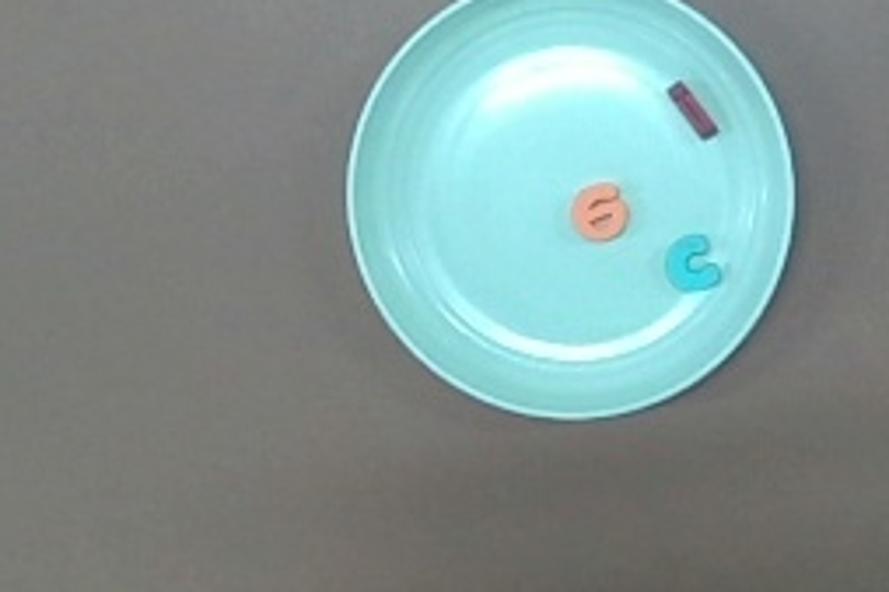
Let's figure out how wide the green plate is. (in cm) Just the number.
19.5
